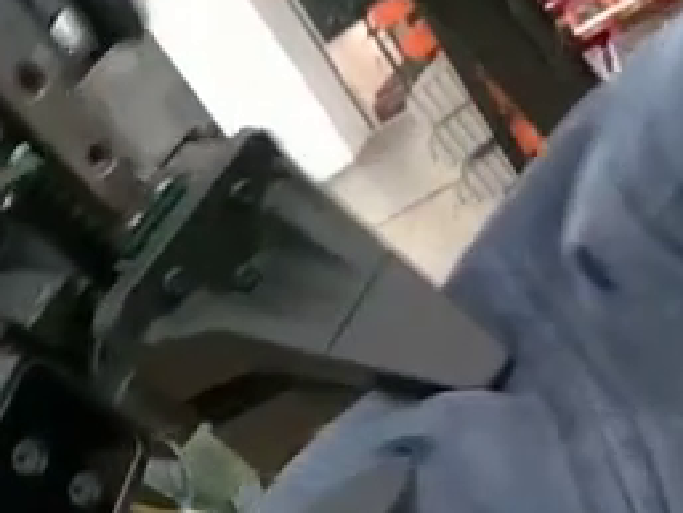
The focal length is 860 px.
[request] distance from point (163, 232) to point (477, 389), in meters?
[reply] 0.077 metres
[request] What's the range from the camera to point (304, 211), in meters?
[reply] 0.195 metres
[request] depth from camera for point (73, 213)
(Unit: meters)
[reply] 0.191 metres
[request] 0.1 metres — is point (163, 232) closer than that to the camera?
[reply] no
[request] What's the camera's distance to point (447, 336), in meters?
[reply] 0.162 metres
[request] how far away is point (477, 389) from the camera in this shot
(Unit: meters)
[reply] 0.151 metres
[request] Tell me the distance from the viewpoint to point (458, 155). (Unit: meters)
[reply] 2.765 metres
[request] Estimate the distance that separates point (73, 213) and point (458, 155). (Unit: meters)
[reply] 2.629 metres
